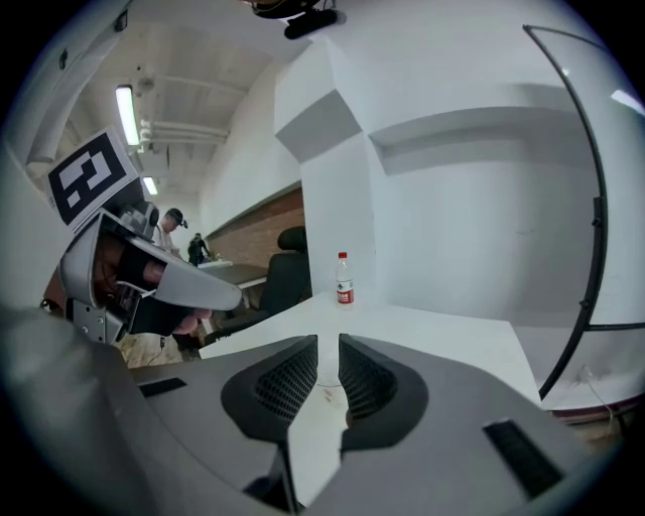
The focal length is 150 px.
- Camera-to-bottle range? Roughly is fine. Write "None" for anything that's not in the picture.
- 53 centimeters
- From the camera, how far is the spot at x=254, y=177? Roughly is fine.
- 122 centimeters
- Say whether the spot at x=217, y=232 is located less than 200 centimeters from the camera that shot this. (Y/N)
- N
